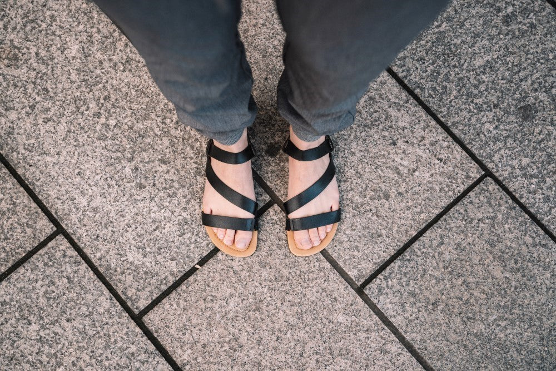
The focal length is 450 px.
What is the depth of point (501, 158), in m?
0.785
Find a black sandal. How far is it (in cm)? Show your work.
Location: (309, 197)
Opposite edges: (308, 255), (313, 148)
Span in pixels = sqrt((313 - 308)^2 + (255 - 148)^2) = 107 px
Real span: about 17.5 cm
Distance from the camera = focal length * real span / span in pixels = 450 * 17.5 / 107 = 73.6 cm
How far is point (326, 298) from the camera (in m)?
0.745
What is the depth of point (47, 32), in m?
0.785
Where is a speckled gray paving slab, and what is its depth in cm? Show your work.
Location: (384, 176)
Opposite edges: (331, 253), (427, 116)
Span in pixels = sqrt((427 - 331)^2 + (253 - 116)^2) = 167 px
Real span: about 28.9 cm
Distance from the camera = focal length * real span / span in pixels = 450 * 28.9 / 167 = 77.9 cm
